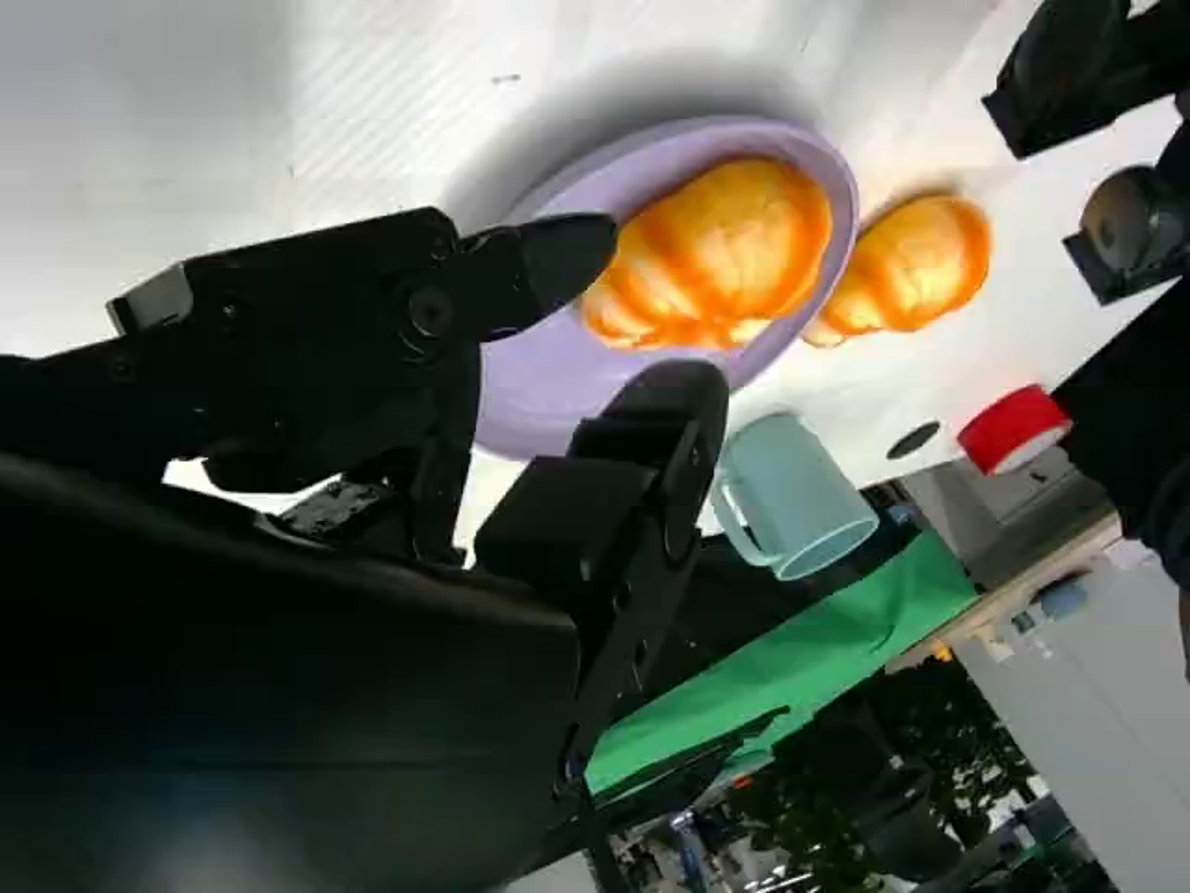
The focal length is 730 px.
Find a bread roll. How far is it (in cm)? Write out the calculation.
Position in the image: (720, 259)
Edges: (599, 337), (822, 192)
Apparent span = √((822 - 599)² + (337 - 192)²) = 266 px
Physical span ≈ 10.2 cm
Depth = focal length × physical span / apparent span = 730 × 10.2 / 266 = 28.0 cm
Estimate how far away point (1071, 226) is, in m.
0.465
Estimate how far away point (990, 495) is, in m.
2.001
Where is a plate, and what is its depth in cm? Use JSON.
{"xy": [551, 376], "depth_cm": 34.5}
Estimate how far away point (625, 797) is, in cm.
111.8
